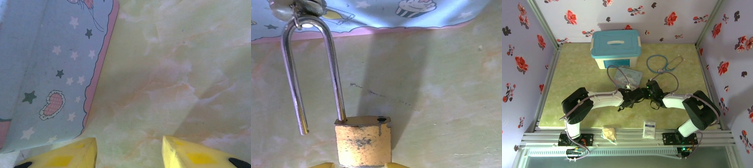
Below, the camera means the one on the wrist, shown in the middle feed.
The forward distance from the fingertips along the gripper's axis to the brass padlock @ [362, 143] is 0.7 cm.
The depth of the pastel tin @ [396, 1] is 8.0 cm.
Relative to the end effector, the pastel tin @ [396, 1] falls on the right.
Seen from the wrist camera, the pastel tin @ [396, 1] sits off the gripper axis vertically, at 6.9 cm up.
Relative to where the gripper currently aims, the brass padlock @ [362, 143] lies 0.2 cm to the right and 0.5 cm up.
